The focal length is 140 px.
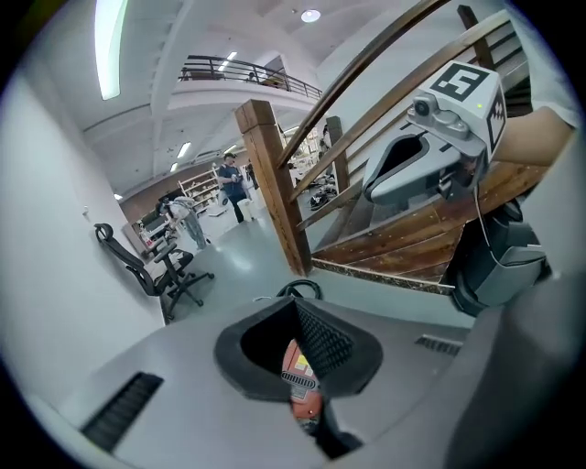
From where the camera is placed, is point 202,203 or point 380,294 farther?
point 202,203

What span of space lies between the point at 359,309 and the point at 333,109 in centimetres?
223.7

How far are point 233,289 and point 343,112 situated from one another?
2.480 meters

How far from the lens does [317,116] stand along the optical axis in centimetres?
49.9

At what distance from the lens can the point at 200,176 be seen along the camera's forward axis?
5.342 metres

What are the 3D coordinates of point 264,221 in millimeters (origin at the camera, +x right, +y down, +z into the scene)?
(-537, -189, 2586)

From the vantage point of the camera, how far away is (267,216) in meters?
2.744

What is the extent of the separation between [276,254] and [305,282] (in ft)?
1.929

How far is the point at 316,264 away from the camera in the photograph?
1.234 metres

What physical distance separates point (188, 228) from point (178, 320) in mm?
2146

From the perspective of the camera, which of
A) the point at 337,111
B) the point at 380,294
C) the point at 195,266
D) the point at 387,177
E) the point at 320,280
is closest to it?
the point at 387,177

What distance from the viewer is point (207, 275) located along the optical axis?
4.775 ft

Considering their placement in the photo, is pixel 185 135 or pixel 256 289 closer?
pixel 256 289

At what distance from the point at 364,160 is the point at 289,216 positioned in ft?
4.862

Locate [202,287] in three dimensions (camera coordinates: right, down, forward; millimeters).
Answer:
(-1055, 662, 1395)

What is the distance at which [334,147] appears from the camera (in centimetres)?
52.9

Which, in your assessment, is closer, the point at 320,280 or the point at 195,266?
the point at 320,280

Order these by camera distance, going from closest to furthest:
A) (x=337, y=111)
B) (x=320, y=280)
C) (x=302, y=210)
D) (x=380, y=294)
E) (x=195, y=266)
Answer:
1. (x=380, y=294)
2. (x=320, y=280)
3. (x=337, y=111)
4. (x=195, y=266)
5. (x=302, y=210)

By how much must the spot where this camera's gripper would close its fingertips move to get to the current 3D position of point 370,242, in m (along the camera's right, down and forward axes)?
(0.483, 0.017, 0.690)

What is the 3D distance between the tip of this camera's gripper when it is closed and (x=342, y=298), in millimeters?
994

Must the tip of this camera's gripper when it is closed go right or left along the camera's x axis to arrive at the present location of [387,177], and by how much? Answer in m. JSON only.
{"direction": "right", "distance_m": 0.088}

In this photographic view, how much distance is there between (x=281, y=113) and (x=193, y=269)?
16.502ft

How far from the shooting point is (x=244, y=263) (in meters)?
1.608

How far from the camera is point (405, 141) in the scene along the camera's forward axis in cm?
11.4

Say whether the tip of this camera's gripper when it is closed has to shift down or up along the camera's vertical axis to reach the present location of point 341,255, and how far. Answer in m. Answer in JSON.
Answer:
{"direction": "down", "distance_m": 0.129}

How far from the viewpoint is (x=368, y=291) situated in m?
0.893

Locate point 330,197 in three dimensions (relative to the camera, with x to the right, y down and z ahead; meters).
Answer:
(0.684, -0.613, 2.418)
